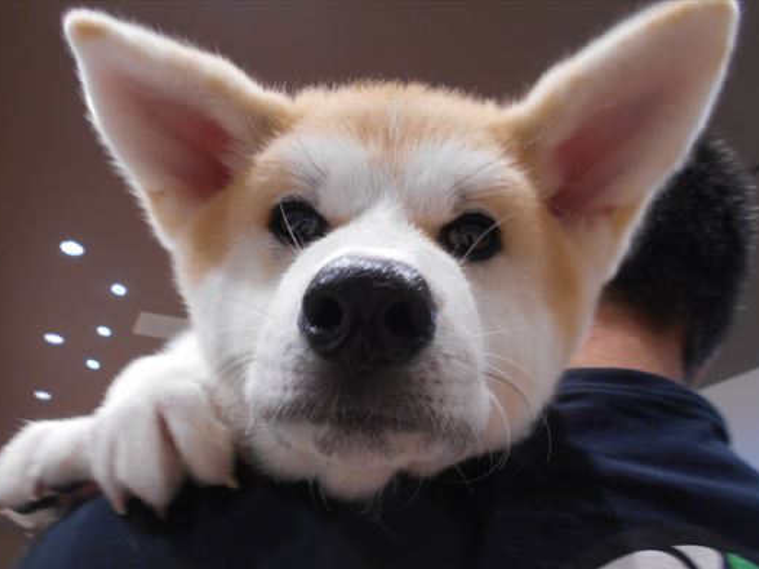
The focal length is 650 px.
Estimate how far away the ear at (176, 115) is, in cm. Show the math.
Endpoints: (63, 17), (238, 174)
Real span ≈ 10.4 cm
Span in the image = √((238 − 63)² + (174 − 17)²) = 235 px
Depth = focal length × real span / span in the image = 650 × 10.4 / 235 = 28.8 cm
